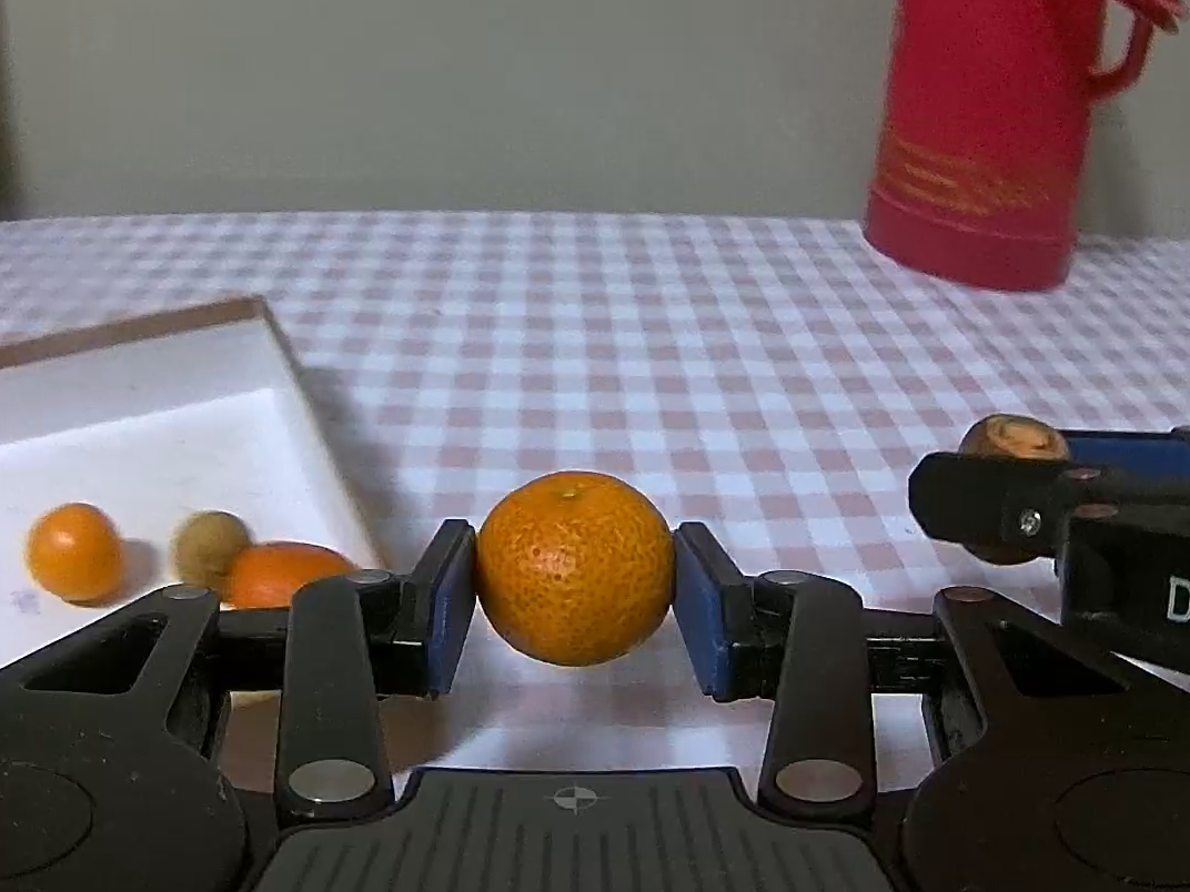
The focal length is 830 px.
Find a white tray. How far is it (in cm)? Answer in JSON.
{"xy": [160, 418], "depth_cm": 32.2}
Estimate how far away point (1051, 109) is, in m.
0.43
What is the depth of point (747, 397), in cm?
36.4
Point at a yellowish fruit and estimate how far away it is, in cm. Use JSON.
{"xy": [573, 554], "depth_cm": 13.5}
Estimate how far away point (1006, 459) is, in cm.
15.1
